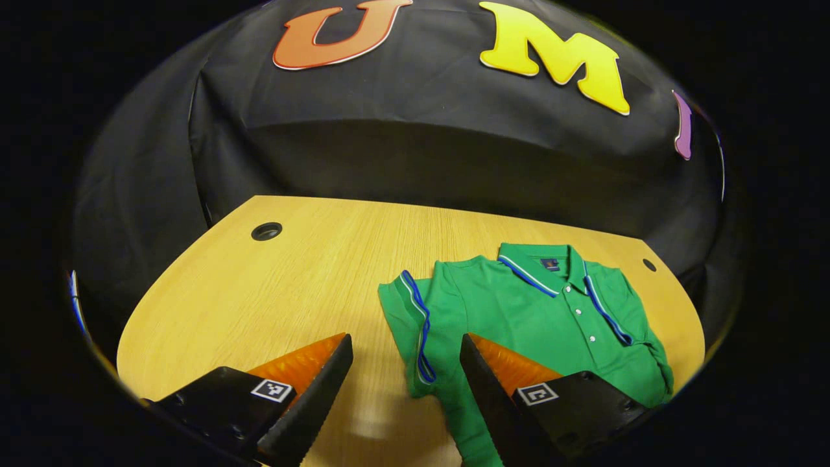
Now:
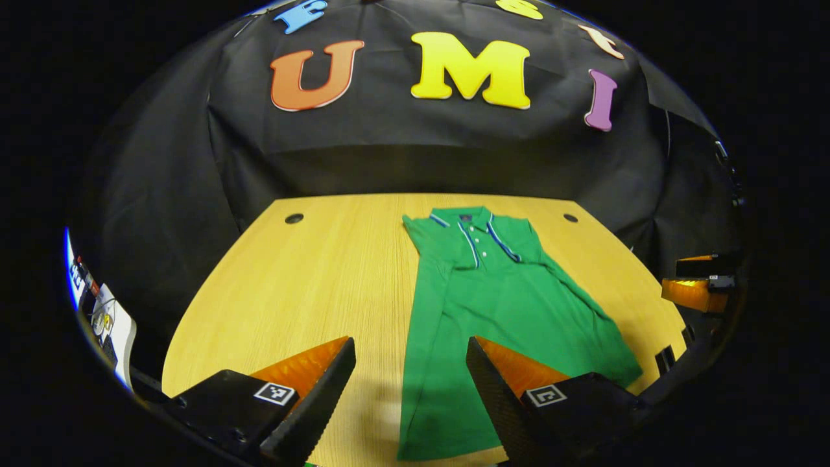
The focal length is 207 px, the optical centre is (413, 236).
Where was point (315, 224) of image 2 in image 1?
[296, 248]
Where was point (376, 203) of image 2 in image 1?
[405, 221]
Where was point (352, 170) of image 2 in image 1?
[372, 163]
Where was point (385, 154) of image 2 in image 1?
[430, 142]
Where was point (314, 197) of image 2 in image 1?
[311, 200]
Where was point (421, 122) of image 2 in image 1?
[496, 100]
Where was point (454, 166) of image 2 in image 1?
[531, 177]
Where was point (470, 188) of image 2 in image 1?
[542, 213]
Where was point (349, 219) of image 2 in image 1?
[354, 247]
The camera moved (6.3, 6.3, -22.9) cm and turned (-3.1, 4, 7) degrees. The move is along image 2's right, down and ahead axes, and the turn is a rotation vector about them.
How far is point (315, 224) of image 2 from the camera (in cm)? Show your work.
In image 1: (296, 248)
Lens distortion: too large to triangulate
Estimated depth ~ 48.7 cm
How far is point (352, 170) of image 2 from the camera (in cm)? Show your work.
In image 1: (372, 163)
Lens distortion: too large to triangulate
Estimated depth ~ 56.4 cm
